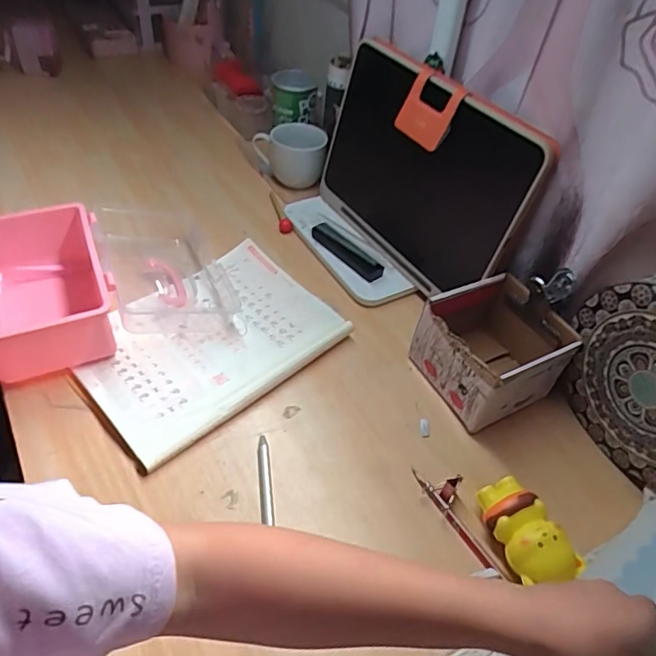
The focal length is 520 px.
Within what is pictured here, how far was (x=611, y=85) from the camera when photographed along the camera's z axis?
1.388ft

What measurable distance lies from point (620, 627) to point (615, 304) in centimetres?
27.0

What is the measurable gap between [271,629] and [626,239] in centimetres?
42.7

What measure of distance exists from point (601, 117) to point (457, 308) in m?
0.212

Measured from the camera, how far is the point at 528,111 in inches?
19.33

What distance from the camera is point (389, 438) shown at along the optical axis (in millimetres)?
489

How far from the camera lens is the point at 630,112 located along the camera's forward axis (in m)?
0.419

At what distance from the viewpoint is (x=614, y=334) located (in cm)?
46.0

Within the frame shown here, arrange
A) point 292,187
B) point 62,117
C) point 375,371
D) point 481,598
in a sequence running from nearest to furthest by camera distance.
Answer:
1. point 481,598
2. point 375,371
3. point 292,187
4. point 62,117

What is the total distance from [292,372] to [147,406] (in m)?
0.139

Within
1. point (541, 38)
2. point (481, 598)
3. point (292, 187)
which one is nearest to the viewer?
point (481, 598)

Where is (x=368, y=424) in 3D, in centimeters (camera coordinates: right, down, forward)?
(3.8, 9.2, 49.8)

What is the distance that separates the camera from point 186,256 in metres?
0.661

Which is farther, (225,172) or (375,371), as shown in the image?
(225,172)

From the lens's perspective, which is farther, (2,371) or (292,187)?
(292,187)

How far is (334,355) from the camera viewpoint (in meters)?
0.555

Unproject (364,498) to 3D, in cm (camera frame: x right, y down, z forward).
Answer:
(3.1, 14.6, 45.0)

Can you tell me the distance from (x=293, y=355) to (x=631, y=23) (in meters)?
0.392

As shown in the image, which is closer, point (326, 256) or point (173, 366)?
point (173, 366)

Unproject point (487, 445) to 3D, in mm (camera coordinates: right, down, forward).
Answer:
(153, 113, 503)

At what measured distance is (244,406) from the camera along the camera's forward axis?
0.490 m

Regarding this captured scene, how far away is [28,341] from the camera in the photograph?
17.72 inches

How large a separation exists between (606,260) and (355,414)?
27.7cm
